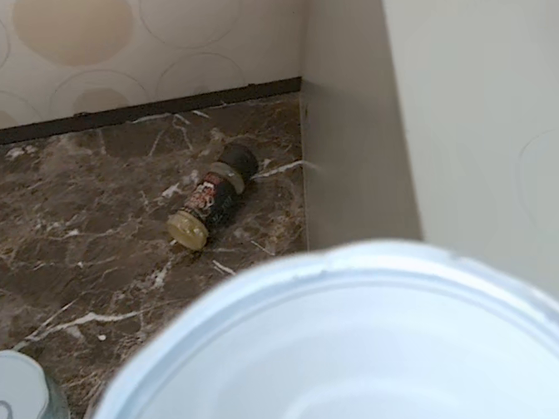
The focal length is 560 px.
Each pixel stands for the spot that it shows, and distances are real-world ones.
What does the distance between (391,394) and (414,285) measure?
1.5cm

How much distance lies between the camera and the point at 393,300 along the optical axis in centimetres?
8.2

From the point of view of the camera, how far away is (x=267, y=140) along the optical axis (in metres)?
0.64

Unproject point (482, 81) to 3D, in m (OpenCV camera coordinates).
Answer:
(0.087, -0.051, 0.225)

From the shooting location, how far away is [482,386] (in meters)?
0.08

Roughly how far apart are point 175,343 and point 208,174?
49.5cm

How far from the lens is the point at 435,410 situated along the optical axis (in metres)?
0.08

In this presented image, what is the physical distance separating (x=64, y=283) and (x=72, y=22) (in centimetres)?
23.7

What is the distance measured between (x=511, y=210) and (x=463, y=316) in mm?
128

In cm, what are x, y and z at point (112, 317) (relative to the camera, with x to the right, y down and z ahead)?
(-14.3, 9.1, 53.8)

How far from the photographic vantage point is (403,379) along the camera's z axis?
3.13 inches

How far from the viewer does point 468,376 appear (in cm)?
7.9

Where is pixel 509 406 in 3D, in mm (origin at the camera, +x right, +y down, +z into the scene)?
(34, 27, 77)

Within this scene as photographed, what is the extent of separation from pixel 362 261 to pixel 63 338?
495 mm

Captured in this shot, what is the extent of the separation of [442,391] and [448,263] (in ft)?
0.06

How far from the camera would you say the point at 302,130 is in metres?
0.64

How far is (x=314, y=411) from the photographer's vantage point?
80 mm

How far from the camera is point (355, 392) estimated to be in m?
0.08
